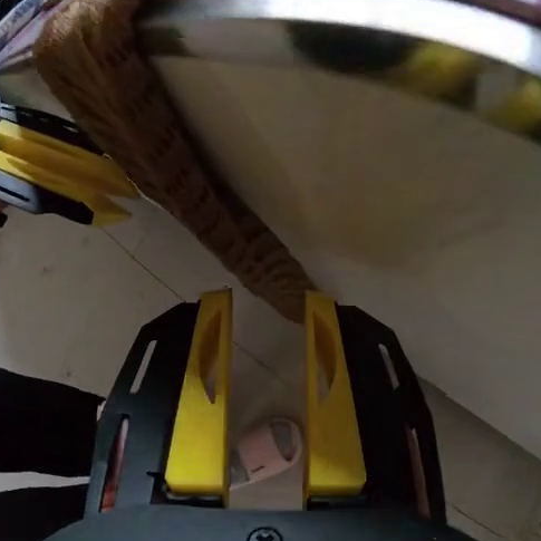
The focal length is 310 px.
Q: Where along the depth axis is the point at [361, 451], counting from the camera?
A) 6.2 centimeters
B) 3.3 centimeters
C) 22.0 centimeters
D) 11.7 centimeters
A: A)
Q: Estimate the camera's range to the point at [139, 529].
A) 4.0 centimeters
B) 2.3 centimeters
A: A)
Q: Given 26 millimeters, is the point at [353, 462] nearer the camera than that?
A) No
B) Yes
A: A)
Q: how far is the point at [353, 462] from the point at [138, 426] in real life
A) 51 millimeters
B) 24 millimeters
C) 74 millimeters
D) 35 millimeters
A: A)
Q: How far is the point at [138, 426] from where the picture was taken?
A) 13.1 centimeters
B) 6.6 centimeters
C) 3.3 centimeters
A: B)
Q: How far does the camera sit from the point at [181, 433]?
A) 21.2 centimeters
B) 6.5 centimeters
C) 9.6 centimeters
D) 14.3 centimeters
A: B)
